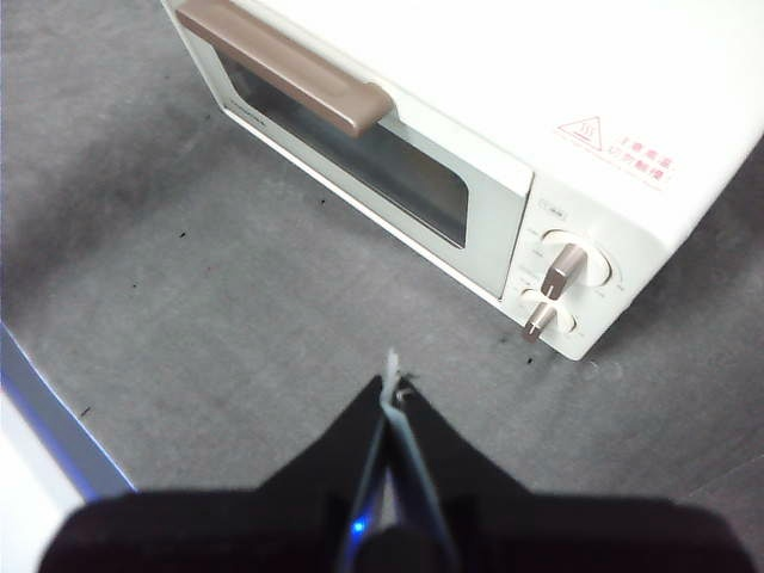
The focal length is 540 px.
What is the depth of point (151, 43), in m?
0.545
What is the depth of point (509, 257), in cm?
31.2
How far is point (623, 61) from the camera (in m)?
0.236
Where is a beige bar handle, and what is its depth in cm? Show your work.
Location: (351, 104)
Opposite edges: (269, 81), (294, 42)
Span in pixels = √((294 − 269)² + (81 − 42)²) = 46 px
Physical span ≈ 2.3 cm
Depth = focal length × physical span / span in pixels = 540 × 2.3 / 46 = 27.0 cm
